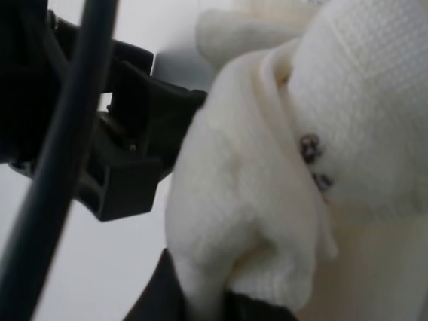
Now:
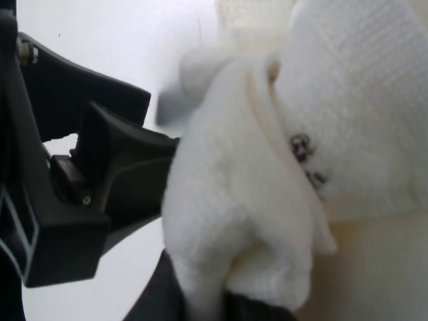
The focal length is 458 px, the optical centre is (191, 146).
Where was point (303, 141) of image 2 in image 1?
moved
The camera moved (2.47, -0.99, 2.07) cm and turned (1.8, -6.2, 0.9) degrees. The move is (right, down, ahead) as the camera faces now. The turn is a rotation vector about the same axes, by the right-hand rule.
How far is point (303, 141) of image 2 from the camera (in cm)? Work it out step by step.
Match in image 1: it moved, so can't triangulate
Depth by eye ≈ 10.6 cm
